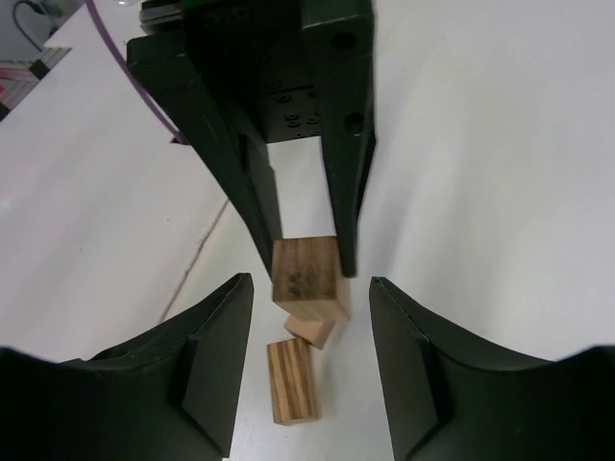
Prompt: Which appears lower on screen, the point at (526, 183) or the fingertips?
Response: The fingertips.

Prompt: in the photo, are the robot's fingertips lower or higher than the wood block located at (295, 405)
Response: Higher.

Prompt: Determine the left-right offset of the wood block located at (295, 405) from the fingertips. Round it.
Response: Left by 0.01 m.

